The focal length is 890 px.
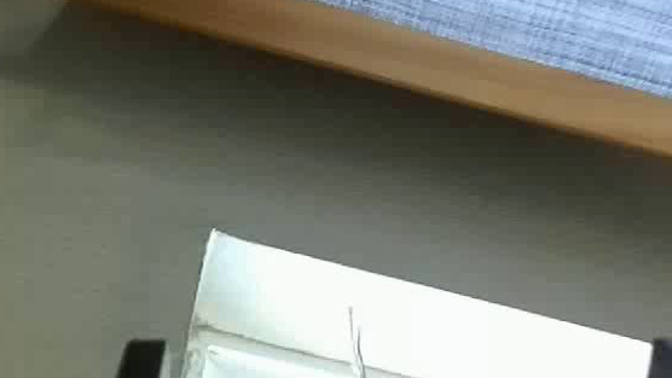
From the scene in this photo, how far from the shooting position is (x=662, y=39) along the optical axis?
603 mm

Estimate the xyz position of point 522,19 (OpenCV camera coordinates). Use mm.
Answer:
(117, -107, 594)

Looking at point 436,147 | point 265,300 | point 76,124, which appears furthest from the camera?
point 436,147

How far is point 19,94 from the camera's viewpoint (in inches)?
24.15

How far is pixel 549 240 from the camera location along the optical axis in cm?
66.3

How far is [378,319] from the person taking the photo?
21.28 inches

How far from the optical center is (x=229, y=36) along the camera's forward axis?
59.7 cm

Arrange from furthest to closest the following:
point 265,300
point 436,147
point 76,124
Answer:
point 436,147
point 76,124
point 265,300

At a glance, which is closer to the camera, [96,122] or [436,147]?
[96,122]

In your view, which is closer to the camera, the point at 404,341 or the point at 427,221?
the point at 404,341

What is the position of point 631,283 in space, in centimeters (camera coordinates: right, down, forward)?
(20.9, 6.9, 65.8)

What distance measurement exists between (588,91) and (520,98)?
0.04m

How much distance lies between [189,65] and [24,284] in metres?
0.28

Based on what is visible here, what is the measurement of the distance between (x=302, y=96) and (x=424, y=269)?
0.20m

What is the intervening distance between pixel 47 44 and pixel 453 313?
367 mm

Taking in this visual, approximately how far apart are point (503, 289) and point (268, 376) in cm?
18.3

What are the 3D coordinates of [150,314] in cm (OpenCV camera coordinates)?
(-10.6, 7.2, 49.5)

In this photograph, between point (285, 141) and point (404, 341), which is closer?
point (404, 341)

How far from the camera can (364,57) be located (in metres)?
0.61

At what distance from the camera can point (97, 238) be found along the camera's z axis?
52.7 cm

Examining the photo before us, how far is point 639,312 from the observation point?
63.6 centimetres

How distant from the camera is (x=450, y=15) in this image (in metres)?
0.59

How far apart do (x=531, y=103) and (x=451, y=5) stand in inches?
3.62
